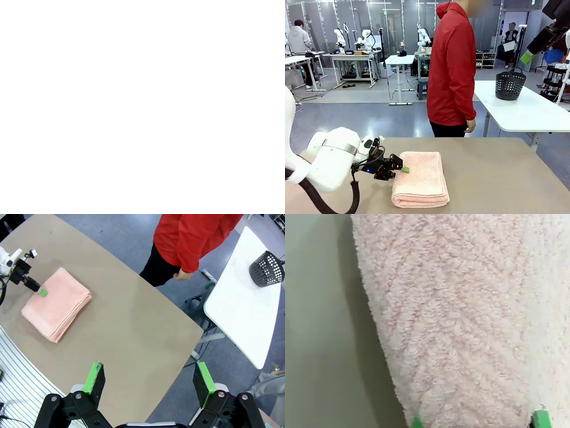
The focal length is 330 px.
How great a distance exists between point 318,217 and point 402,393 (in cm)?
9.0

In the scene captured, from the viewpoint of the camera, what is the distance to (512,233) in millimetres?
128

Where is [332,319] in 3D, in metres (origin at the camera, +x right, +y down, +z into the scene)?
(-0.045, -0.001, 0.152)

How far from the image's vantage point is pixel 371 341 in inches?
6.49

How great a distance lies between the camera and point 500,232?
12.5cm

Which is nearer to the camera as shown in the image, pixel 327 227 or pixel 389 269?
pixel 389 269

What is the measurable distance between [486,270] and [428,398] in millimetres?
53

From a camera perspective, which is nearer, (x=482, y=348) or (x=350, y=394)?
(x=482, y=348)

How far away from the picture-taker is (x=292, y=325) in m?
0.138

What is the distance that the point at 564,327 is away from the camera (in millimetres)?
177

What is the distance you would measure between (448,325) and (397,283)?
25 millimetres

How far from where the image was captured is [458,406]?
0.122m

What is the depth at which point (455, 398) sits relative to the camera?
0.122m

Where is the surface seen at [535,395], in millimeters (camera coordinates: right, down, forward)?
(45, 32, 132)

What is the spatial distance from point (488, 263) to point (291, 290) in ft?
0.279

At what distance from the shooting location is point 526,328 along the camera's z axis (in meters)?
0.130

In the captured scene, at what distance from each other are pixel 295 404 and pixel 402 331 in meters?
0.061

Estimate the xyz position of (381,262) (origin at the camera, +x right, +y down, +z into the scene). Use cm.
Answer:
(-1.8, -2.2, 12.3)

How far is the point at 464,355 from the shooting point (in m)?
0.122

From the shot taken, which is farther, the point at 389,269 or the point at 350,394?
the point at 350,394

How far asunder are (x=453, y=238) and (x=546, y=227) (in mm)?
56
